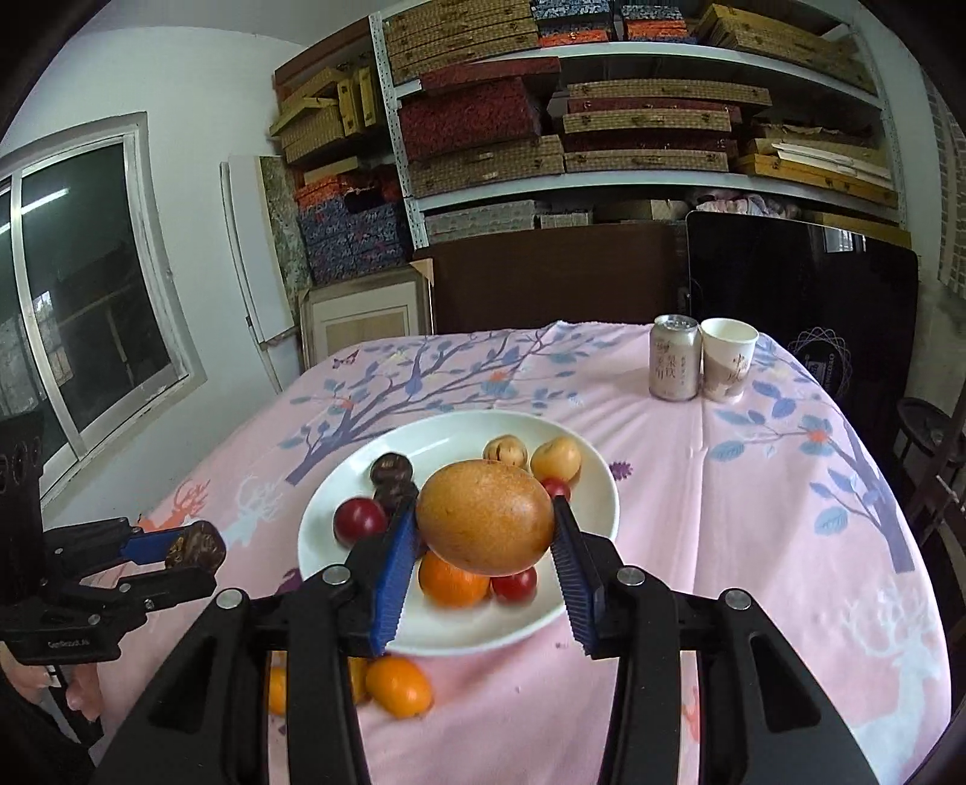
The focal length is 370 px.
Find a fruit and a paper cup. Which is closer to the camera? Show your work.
Fruit: pixel (484, 516), depth ≈ 9.9 cm
Paper cup: pixel (719, 366), depth ≈ 35.7 cm
Depths: 9.9 < 35.7
Closer: fruit
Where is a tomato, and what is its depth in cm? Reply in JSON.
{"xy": [518, 587], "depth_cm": 21.4}
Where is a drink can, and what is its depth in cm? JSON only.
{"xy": [675, 336], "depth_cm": 36.7}
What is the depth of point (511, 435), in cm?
33.3
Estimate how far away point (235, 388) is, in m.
1.25
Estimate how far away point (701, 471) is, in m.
0.29
